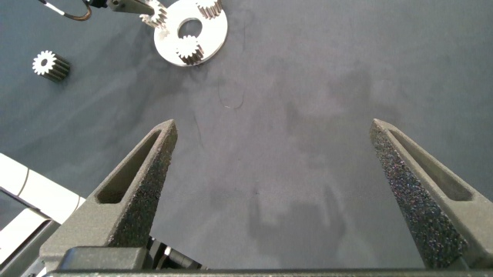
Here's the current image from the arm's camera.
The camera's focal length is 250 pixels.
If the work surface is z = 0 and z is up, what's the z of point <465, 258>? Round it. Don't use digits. twenty-nine centimetres
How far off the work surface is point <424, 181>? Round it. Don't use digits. twenty-eight centimetres
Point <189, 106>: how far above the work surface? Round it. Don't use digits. zero centimetres
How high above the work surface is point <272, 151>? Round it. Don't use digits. zero centimetres
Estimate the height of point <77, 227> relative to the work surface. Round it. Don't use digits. thirty-one centimetres
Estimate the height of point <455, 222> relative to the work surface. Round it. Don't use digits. twenty-nine centimetres
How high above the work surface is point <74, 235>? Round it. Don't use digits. thirty-one centimetres
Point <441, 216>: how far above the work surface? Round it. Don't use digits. twenty-nine centimetres
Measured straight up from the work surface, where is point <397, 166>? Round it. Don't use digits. twenty-six centimetres
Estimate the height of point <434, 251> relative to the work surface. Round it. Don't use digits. twenty-eight centimetres
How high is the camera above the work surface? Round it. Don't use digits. thirty-seven centimetres
